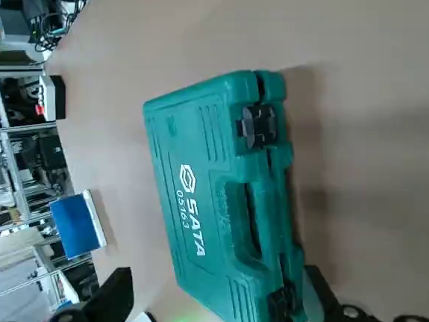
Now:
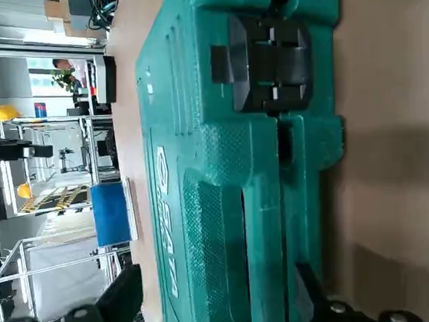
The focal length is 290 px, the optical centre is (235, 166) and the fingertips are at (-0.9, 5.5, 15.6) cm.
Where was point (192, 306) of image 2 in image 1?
[223, 250]
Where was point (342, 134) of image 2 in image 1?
[292, 151]
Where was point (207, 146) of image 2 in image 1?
[239, 165]
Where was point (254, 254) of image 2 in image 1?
[261, 212]
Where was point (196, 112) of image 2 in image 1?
[230, 150]
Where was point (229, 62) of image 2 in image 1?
[244, 127]
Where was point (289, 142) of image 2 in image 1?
[269, 158]
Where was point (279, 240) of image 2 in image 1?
[271, 205]
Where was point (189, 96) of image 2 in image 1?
[223, 142]
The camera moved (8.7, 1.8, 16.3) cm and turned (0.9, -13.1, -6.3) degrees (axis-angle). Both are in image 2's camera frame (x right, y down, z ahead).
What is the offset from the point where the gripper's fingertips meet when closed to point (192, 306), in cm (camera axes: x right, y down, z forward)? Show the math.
In image 1: (223, 250)
Lens distortion: small
Corrected for the turn = (223, 250) rotated by (-0.9, 13.1, 6.3) degrees = (280, 258)
Disparity in x = 280 - 192 = 88 px
Pixels from centre = 280 - 235 = 45 px
Depth = (focal length · move right - pixels from centre · move ahead) / disparity = (290 · 8.7 - 45 · 16.3) / 88 = (2523 - 733.5) / 88 = 1789.5 / 88 = 20.3 cm
Right of the camera = (x - centre x) · depth / focal length = (192 - 235) · 20.3 / 290 = -3.0 cm
Down from the camera = (y - centre y) · depth / focal length = (306 - 166) · 20.3 / 290 = 9.8 cm
From the fingertips = (right, down, depth) - fingertips = (-3.0, 9.8, 20.3) - (-0.9, 5.5, 15.6) = (-2.1, 4.3, 4.7) cm
If I closed now, would that point be between the fingertips? no
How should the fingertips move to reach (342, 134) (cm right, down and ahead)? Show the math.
In image 1: (292, 151)
Lens distortion: small
Corrected for the turn = (292, 151) rotated by (-0.9, 13.1, 6.3) degrees = (366, 165)
Disparity in y = 165 - 134 = 31 px
Pixels from centre = 165 - 166 = -1 px
Depth = (focal length · move down - pixels from centre · move ahead) / disparity = (290 · 1.8 - (-1) · 16.3) / 31 = (522 - (-16.3)) / 31 = 538.3 / 31 = 17.4 cm
Right of the camera = (x - centre x) · depth / focal length = (342 - 235) · 17.4 / 290 = 6.4 cm
Down from the camera = (y - centre y) · depth / focal length = (134 - 166) · 17.4 / 290 = -1.9 cm
From the fingertips = (right, down, depth) - fingertips = (6.4, -1.9, 17.4) - (-0.9, 5.5, 15.6) = (7.3, -7.4, 1.8) cm
If I closed now, would that point be between the fingertips? no
